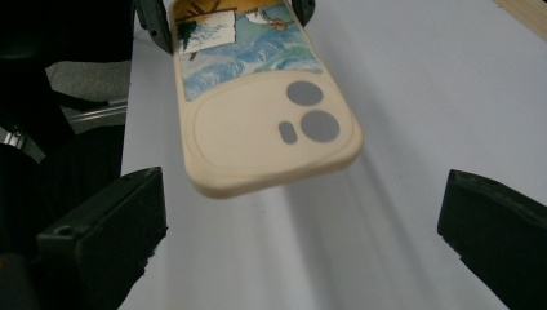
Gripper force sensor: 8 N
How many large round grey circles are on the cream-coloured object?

There are two large round grey circles.

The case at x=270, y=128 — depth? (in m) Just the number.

0.123

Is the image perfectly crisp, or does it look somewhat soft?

The image looks somewhat soft and slightly blurry.

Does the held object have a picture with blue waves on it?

Yes, it does.

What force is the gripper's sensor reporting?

The gripper's force sensor reports 8 N.

